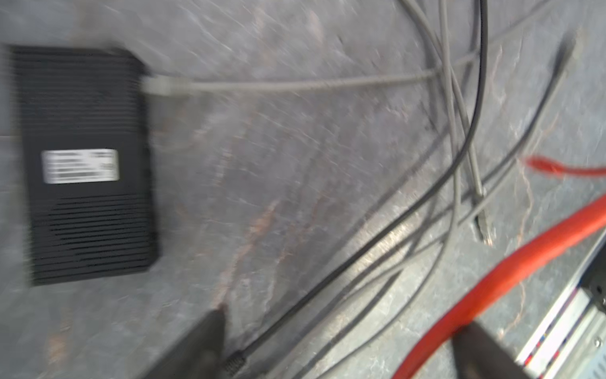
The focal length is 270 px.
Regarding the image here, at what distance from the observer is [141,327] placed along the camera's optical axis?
0.230m

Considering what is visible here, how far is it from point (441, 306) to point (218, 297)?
213mm

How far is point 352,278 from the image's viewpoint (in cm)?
24.9

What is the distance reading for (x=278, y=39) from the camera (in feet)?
0.726

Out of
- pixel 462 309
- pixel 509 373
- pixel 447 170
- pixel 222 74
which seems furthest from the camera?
pixel 447 170

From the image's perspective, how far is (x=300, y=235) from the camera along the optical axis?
0.239 metres

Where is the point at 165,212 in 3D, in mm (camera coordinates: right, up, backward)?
(-105, -16, -224)

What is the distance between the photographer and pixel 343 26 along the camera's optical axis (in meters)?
0.227

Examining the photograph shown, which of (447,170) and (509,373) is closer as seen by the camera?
(509,373)

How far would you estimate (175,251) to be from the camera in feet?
0.748

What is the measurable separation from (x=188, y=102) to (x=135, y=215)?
0.086 meters

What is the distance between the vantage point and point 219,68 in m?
0.218

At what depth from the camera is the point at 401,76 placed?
0.774ft

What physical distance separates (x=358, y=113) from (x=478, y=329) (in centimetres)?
18.8

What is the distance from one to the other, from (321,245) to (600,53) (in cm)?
37.8

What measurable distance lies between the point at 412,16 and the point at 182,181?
24.3 centimetres

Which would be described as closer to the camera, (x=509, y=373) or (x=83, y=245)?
(x=509, y=373)

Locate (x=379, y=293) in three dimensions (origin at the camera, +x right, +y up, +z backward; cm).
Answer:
(7.4, -9.2, -25.4)

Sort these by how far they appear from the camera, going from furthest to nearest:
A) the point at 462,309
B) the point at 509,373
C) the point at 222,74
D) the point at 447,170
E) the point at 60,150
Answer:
the point at 447,170 > the point at 222,74 > the point at 60,150 > the point at 462,309 > the point at 509,373

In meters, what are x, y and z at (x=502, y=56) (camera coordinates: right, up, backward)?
(0.206, 0.128, -0.249)

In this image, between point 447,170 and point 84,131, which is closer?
point 84,131

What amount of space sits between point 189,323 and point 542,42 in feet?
1.405

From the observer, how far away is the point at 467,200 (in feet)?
0.844
